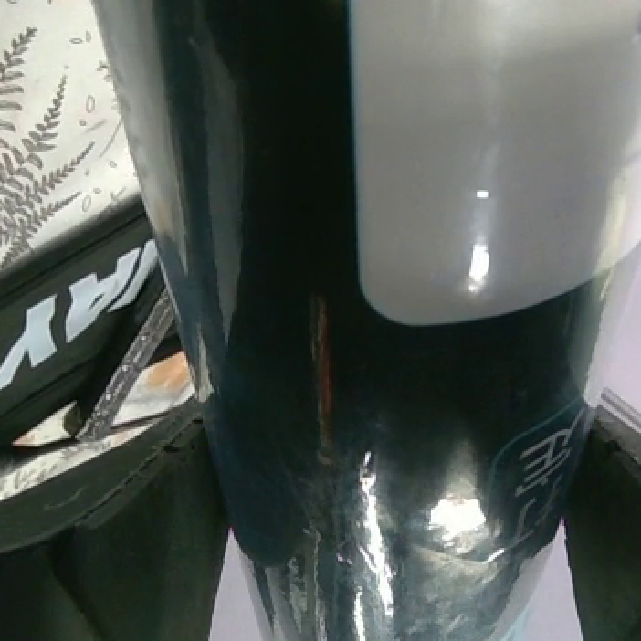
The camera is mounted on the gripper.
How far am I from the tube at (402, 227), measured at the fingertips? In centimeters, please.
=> 9 cm
